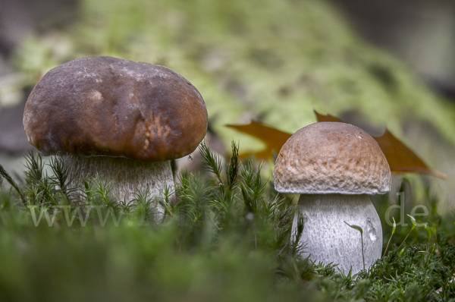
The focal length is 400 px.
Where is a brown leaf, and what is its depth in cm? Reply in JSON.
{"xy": [384, 141], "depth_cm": 22.8}
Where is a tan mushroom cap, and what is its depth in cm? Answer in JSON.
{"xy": [114, 110], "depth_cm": 18.1}
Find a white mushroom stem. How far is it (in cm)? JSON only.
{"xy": [123, 177], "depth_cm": 20.6}
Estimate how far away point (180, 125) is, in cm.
19.0
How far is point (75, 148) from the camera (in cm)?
18.1
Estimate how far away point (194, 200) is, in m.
0.185
